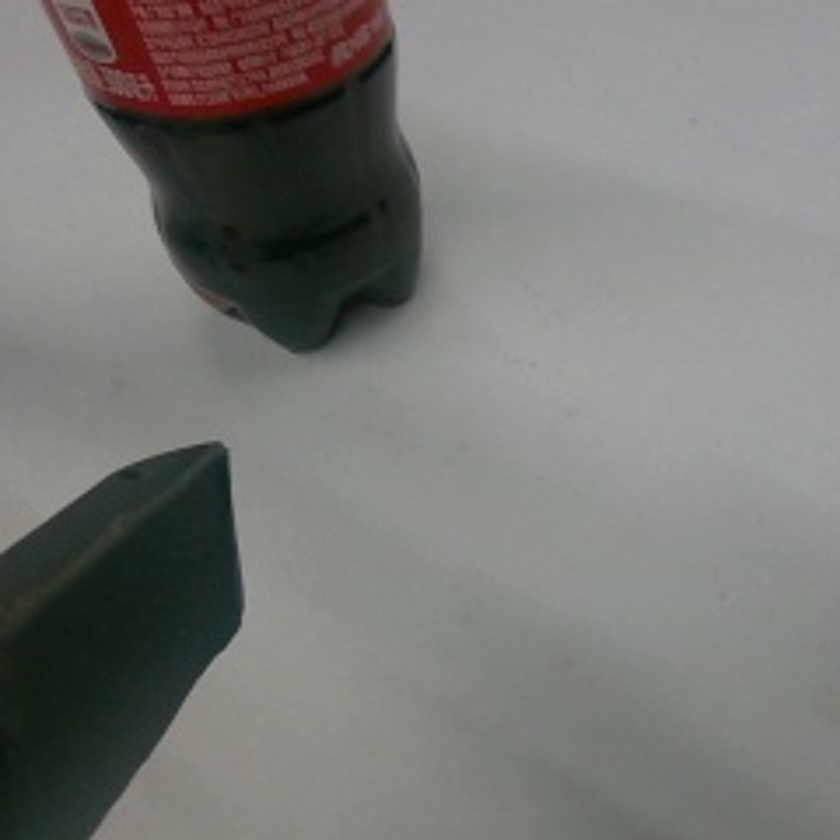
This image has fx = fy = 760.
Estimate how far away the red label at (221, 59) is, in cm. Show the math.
Real size ≈ 5.2 cm
Edge pixels: (71, 59), (372, 59)
Size in the image = 372 - 71 = 301 px
Depth = focal length * real size / size in the image = 760 * 5.2 / 301 = 13.1 cm
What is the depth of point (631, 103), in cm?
25.2
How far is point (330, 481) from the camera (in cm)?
16.5
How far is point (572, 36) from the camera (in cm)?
28.2
